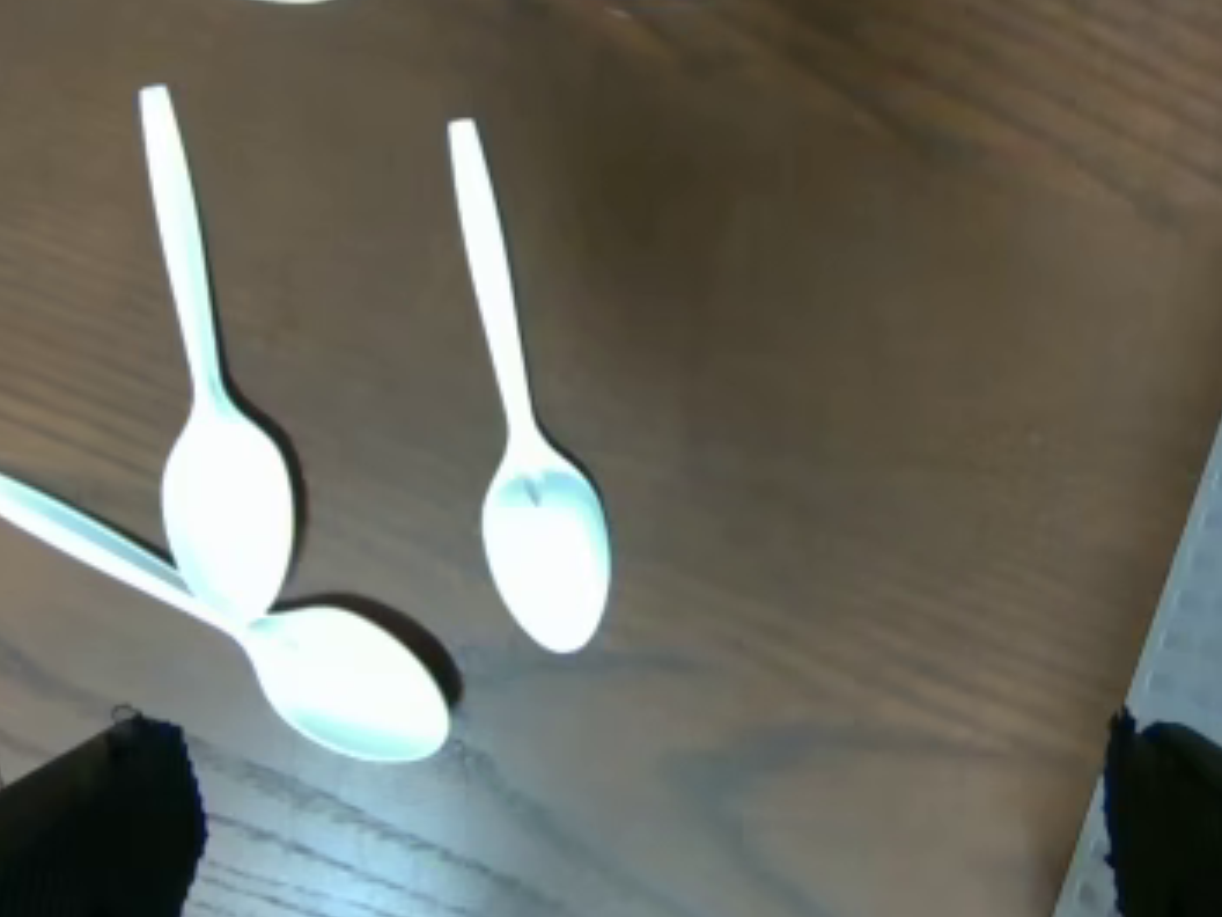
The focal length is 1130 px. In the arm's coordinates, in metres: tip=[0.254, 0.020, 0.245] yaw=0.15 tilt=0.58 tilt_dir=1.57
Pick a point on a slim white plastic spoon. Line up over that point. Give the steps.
Slim white plastic spoon: pixel (543, 522)
Going straight down, the gripper lands at: (558, 586)
Offset right in the picture ≈ -0.005 m
Offset up in the picture ≈ 0.019 m
Picture right, in the arm's axes = (cos(yaw), sin(yaw)) = (cos(0.15), sin(0.15)) = (0.989, 0.149)
Picture up, in the arm's axes = (-sin(yaw), cos(yaw)) = (-0.149, 0.989)
Move = offset right × picture right + offset up × picture up = -0.005 × (0.989, 0.149) + 0.019 × (-0.149, 0.989) = (-0.008, 0.018) m
Target = tip + move = (0.254, 0.020) + (-0.008, 0.018) = (0.246, 0.038) m
Distance to move = √((-0.008)² + 0.018²) = 0.01970 m
Already lined up (within 0.02 m)? 0.01970 < 0.02, so yes
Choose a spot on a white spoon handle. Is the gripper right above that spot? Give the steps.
White spoon handle: pixel (157, 119)
Going straight down, the gripper lands at: (558, 586)
Offset right in the picture ≈ -0.128 m
Offset up in the picture ≈ 0.144 m
Picture right, in the arm's axes = (cos(yaw), sin(yaw)) = (cos(0.15), sin(0.15)) = (0.989, 0.149)
Picture up, in the arm's axes = (-sin(yaw), cos(yaw)) = (-0.149, 0.989)
Move = offset right × picture right + offset up × picture up = -0.128 × (0.989, 0.149) + 0.144 × (-0.149, 0.989) = (-0.148, 0.123) m
Target = tip + move = (0.254, 0.020) + (-0.148, 0.123) = (0.106, 0.143) m
Distance to move = √((-0.148)² + 0.123²) = 0.192 m
Lined up (within 0.02 m)? 0.192 ≥ 0.02, so no
